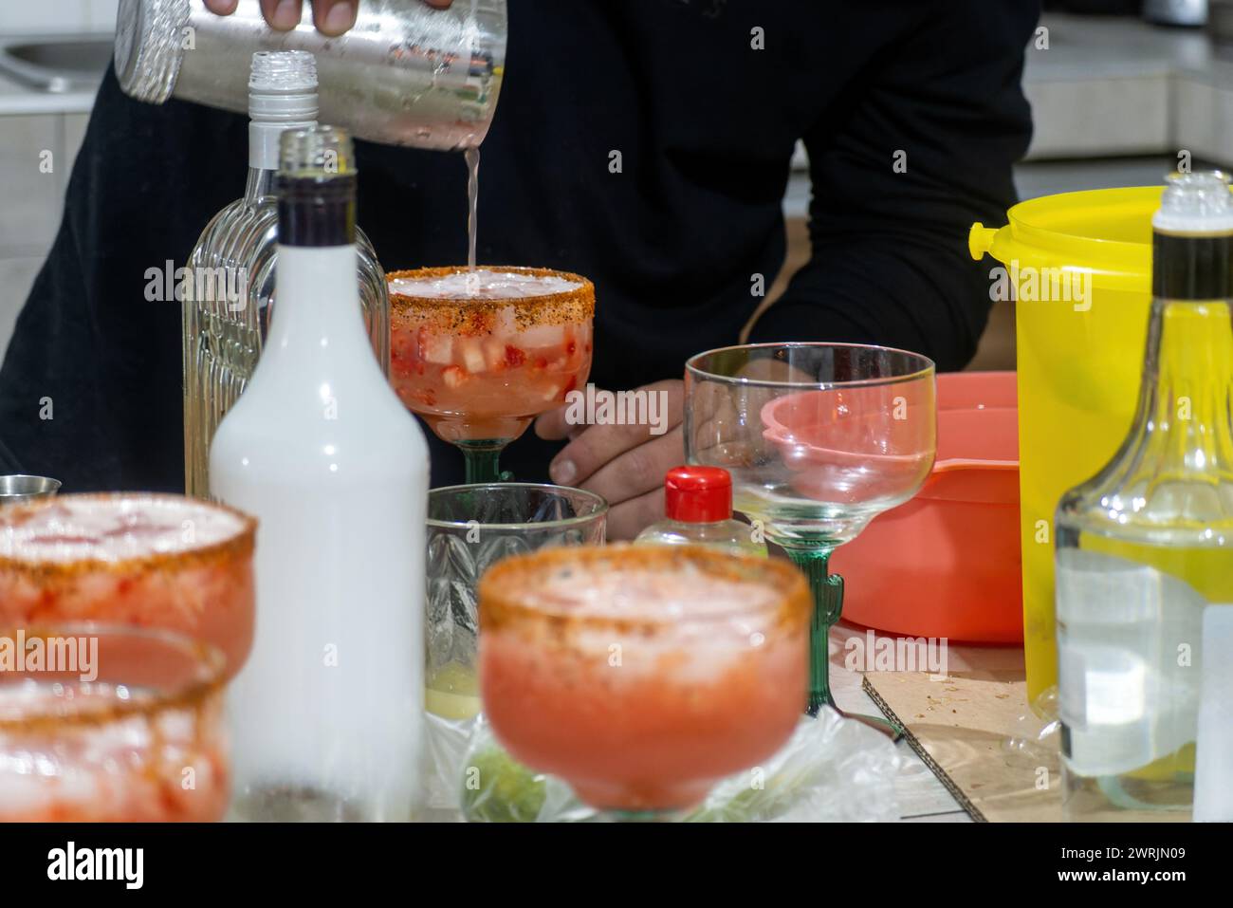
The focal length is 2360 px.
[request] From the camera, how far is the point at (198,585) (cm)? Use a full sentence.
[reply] The depth at the point at (198,585) is 83.7 cm.
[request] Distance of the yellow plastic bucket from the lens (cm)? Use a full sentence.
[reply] The yellow plastic bucket lies at roughly 106.1 cm from the camera.
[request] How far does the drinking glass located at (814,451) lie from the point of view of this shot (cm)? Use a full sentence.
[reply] The distance between the lens and the drinking glass located at (814,451) is 109.5 cm.
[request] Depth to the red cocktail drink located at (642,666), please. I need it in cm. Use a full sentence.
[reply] Relative to the camera, the red cocktail drink located at (642,666) sits at a depth of 80.7 cm.
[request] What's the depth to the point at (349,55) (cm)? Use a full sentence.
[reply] Relative to the camera, the point at (349,55) sits at a depth of 112.5 cm.
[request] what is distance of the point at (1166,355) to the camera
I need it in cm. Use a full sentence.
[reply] The range from the camera to the point at (1166,355) is 93.1 cm.
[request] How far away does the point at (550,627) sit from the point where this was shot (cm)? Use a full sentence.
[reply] Relative to the camera, the point at (550,627) sits at a depth of 81.4 cm.
